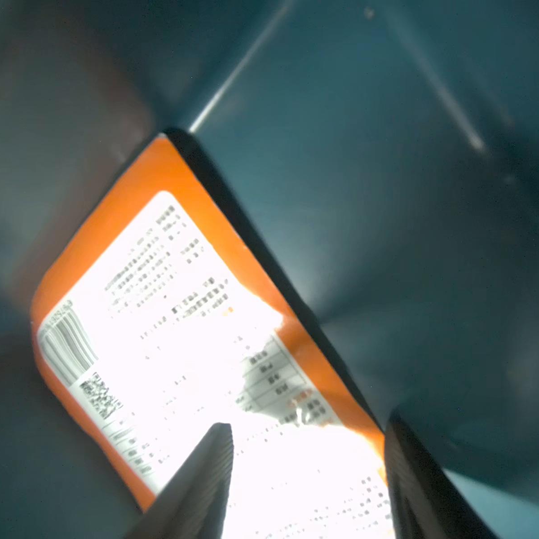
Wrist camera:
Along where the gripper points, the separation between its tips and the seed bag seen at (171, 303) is 24 mm.
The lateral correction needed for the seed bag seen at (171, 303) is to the left.
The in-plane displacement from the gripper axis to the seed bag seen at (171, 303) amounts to 47 mm to the left and 31 mm up.
